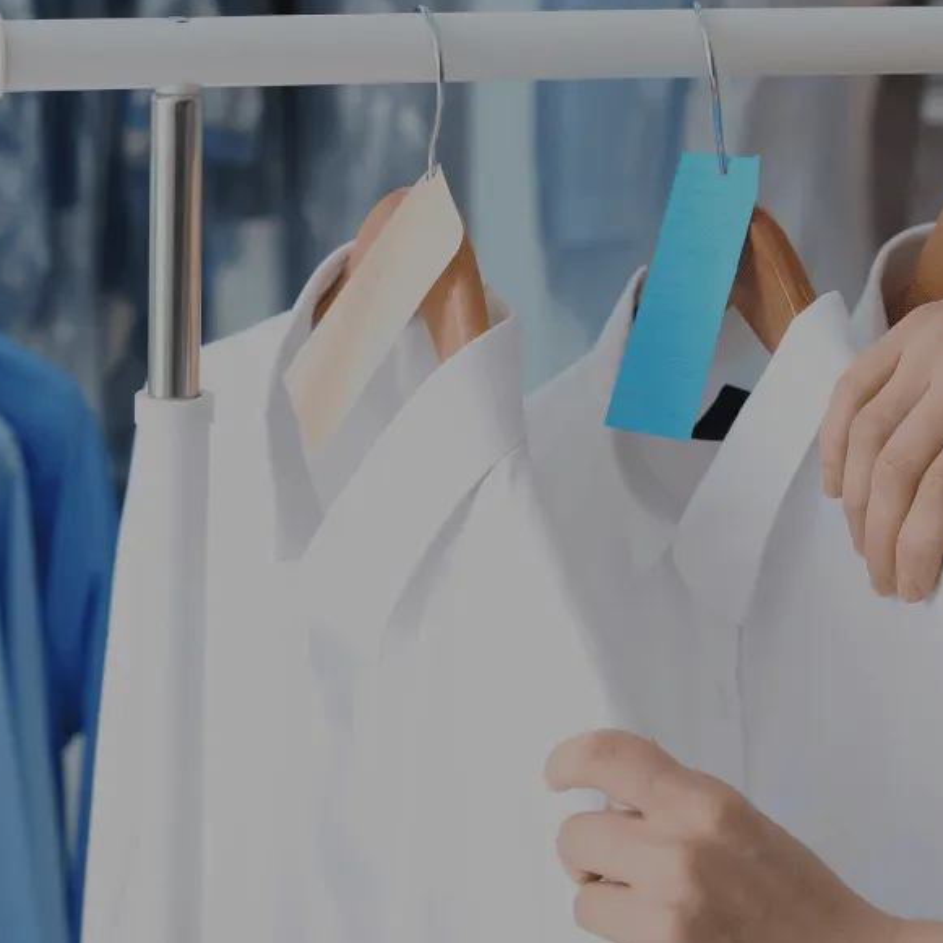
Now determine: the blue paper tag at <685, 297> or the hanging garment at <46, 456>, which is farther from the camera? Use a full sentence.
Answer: Between the blue paper tag at <685, 297> and the hanging garment at <46, 456>, the one lying at greater depth is the hanging garment.
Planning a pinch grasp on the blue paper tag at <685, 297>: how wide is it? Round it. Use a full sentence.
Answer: The breadth of the blue paper tag at <685, 297> is about 3 centimetres.
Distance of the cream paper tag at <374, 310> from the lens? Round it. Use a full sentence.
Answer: Relative to the camera, the cream paper tag at <374, 310> sits at a depth of 112 centimetres.
